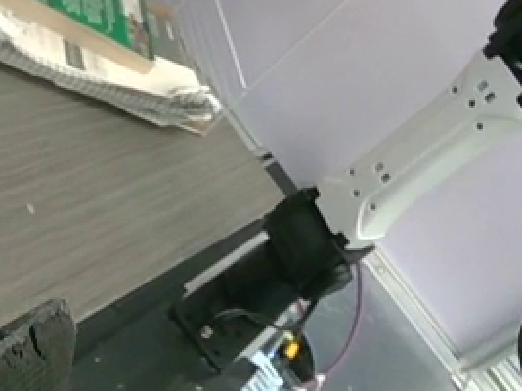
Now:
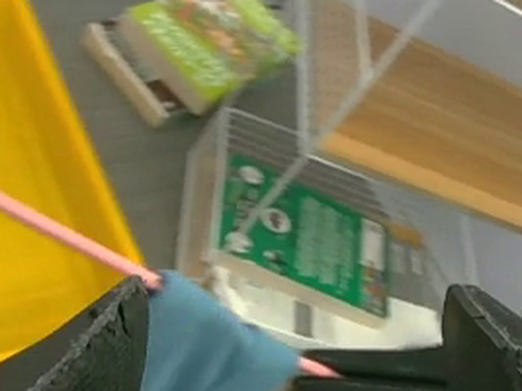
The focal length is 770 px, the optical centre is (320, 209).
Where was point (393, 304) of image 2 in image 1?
[157, 57]
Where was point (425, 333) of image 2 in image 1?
[186, 85]
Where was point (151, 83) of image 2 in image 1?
out of view
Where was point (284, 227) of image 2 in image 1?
out of view
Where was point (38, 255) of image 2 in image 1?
out of view
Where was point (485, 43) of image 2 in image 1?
out of view
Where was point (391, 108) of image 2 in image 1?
out of view
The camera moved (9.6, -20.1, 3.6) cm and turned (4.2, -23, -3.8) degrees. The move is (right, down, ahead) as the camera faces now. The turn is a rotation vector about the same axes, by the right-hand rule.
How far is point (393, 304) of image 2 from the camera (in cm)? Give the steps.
Match in image 1: (157, 57)
Lens distortion: small
Corrected for the turn = (157, 57) rotated by (-4.2, 23, 3.8) degrees = (479, 116)
Shift in y = 116 − 304 = -188 px
Pixels from centre = 116 − 209 = -93 px
Depth = (focal length × move down − pixels from centre × move ahead) / shift = (770 × (-20.1) − (-93) × 3.6) / (-188) = (-15477 − (-334.8)) / (-188) = -15142.2 / (-188) = 80.5 cm
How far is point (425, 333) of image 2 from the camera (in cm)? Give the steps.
Match in image 1: (186, 85)
Lens distortion: small
Corrected for the turn = (186, 85) rotated by (-4.2, 23, 3.8) degrees = (506, 144)
Shift in y = 144 − 333 = -189 px
Pixels from centre = 144 − 209 = -65 px
Depth = (focal length × move down − pixels from centre × move ahead) / shift = (770 × (-20.1) − (-65) × 3.6) / (-189) = (-15477 − (-234)) / (-189) = -15243 / (-189) = 80.7 cm
